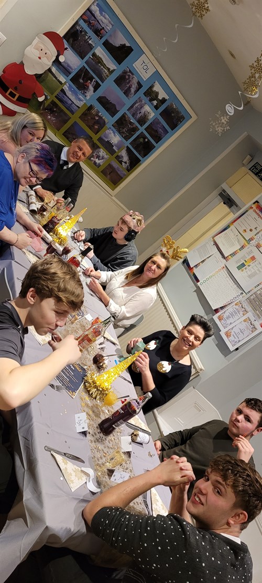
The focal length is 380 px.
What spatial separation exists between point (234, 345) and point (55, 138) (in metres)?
3.10

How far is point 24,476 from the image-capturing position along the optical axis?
121 cm

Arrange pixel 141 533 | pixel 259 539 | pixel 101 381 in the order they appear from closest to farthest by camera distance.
pixel 141 533
pixel 101 381
pixel 259 539

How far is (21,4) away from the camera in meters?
3.53

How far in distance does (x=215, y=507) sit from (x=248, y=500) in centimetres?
12

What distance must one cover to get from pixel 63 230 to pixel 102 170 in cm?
209

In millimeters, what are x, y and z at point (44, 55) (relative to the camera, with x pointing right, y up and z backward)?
(-871, 2379, -3832)

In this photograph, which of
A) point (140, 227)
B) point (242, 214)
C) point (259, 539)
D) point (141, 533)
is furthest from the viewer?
point (242, 214)

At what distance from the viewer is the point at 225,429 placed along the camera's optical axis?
8.25 feet

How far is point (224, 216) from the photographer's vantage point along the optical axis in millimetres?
4895

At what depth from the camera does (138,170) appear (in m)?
4.91

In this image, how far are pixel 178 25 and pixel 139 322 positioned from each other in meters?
3.23

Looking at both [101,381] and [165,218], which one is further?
[165,218]

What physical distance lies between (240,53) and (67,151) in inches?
79.2

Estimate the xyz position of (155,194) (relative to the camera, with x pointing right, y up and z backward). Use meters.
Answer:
(0.34, 1.31, -5.16)

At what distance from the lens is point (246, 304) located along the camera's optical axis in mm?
4078

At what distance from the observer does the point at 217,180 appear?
505 cm

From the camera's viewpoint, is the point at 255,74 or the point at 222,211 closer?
the point at 255,74

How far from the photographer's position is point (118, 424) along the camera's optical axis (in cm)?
172

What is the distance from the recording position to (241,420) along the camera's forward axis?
2.40m

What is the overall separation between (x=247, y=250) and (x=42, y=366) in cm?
355

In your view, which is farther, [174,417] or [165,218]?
[165,218]

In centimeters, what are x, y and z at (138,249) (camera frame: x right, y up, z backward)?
(11, 60, -541)
